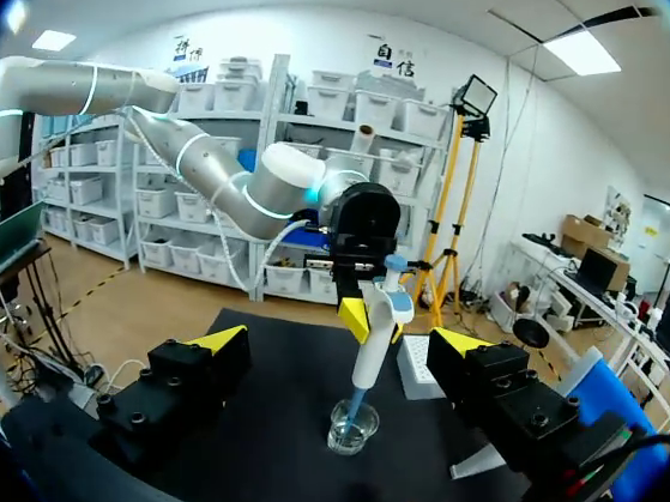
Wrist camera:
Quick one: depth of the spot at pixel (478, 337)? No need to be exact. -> 1.8 m
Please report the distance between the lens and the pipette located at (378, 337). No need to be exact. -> 0.2 m
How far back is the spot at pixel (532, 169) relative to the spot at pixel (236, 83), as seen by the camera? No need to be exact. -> 0.6 m
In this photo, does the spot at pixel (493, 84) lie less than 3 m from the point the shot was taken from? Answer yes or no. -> yes
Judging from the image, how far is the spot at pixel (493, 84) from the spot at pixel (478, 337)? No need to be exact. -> 2.4 m
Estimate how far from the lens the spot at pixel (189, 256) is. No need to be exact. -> 1.7 m
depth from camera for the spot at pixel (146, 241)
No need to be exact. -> 1.7 m
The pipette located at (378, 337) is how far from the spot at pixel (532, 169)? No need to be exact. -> 2.8 m
